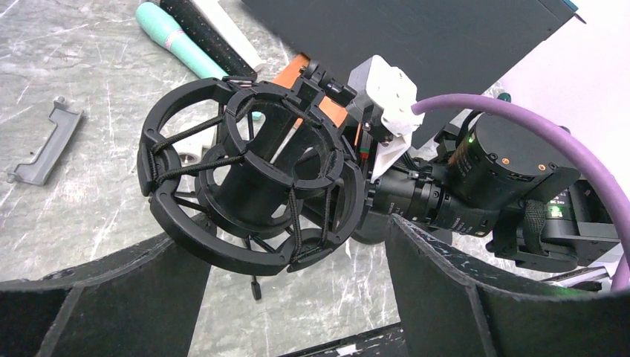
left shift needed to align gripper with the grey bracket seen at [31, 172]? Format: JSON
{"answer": true}
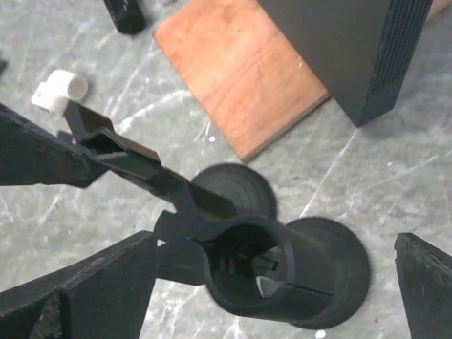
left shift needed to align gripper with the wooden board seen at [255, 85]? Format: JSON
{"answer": true}
